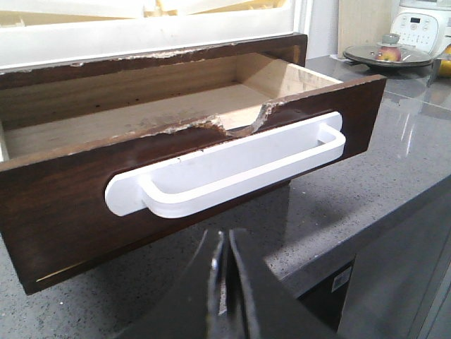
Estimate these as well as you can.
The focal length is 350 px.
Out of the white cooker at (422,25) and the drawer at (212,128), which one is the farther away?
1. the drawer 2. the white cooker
2
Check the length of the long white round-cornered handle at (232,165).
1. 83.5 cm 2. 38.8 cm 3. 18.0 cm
3
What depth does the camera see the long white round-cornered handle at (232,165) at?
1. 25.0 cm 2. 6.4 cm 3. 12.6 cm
1
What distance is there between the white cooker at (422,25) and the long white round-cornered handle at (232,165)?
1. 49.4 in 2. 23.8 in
1
